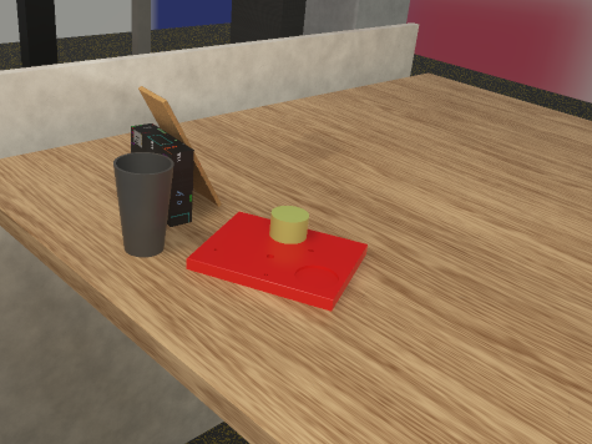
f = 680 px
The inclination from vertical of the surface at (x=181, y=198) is 0 deg.
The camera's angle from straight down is 64 deg.
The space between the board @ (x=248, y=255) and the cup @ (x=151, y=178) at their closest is 0.041 metres.
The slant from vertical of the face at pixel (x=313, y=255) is 89 deg.
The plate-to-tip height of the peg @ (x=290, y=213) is 0.028 metres.
